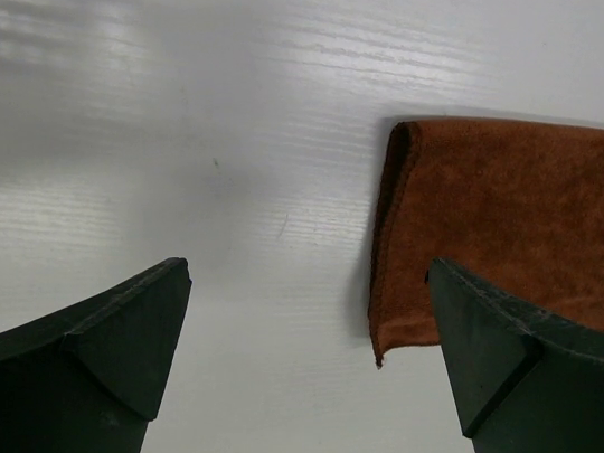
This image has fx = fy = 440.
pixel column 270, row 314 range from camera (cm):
24.6
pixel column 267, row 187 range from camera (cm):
21.7
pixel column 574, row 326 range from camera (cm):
8.5
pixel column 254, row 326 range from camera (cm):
24.6
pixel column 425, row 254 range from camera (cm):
25.2
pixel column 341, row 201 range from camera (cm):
23.0
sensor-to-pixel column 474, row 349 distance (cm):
10.5
